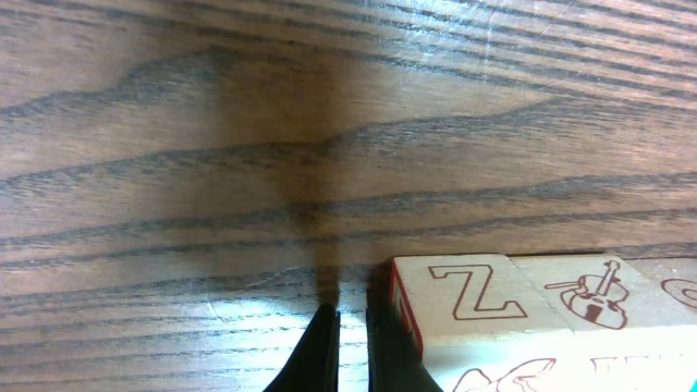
**Question:** Find the distance between pixel <168, 326> and pixel <471, 24>. Answer in centimeters. Leave out the unit.
**Answer:** 10.3

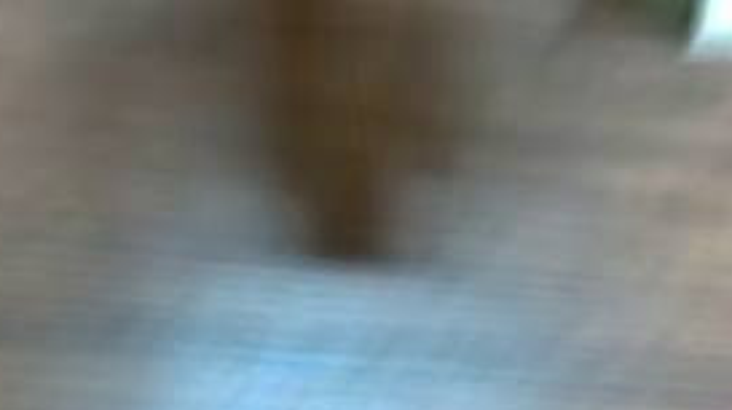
**Question:** Find the distance between pixel <226, 196> and pixel <1, 172>. Answer in centimeters. Leave out the unit.
**Answer:** 3.4

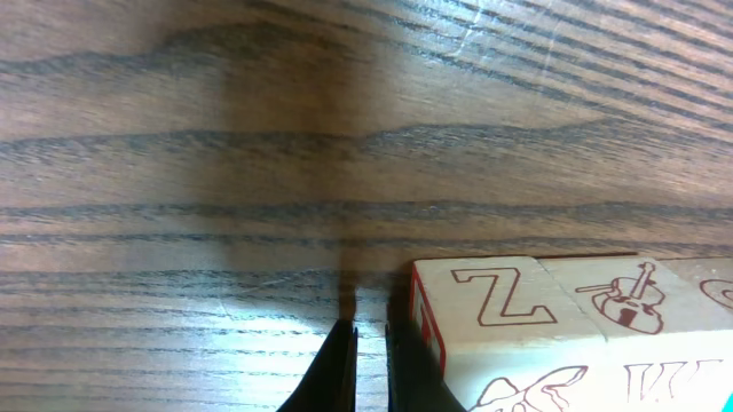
**Question:** Find the distance between pixel <472, 268> and pixel <222, 313>. Answer in centimeters. Leave out the unit.
**Answer:** 6.1

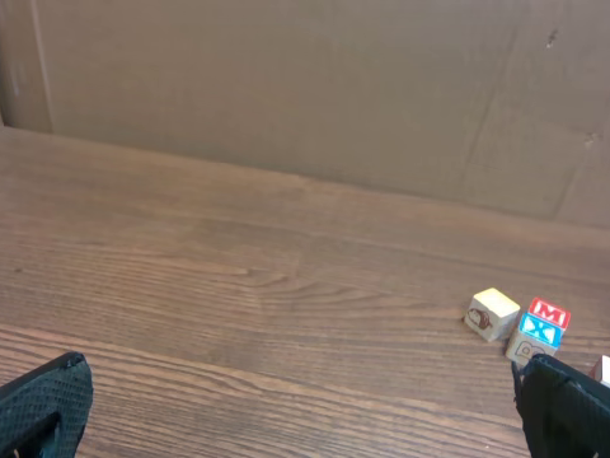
**Question:** Find the distance between pixel <87, 407> and pixel <416, 339>. Answer in centimeters. Leave out the unit.
**Answer:** 30.2

